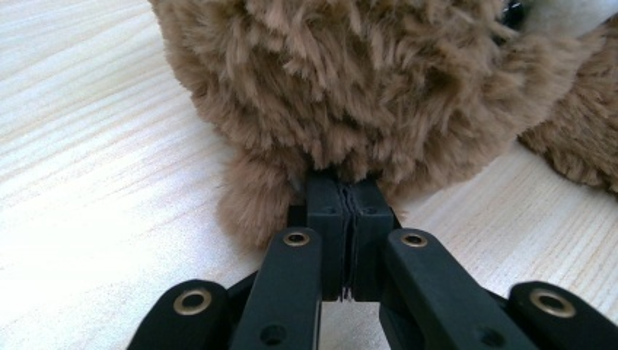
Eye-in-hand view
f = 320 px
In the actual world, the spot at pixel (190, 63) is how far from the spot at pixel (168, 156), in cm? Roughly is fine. Roughly 5 cm.
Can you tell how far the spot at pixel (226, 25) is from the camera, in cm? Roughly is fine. Roughly 7 cm.
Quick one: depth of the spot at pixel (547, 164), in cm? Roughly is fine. Roughly 14 cm.
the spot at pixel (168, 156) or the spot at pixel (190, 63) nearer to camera The spot at pixel (190, 63).
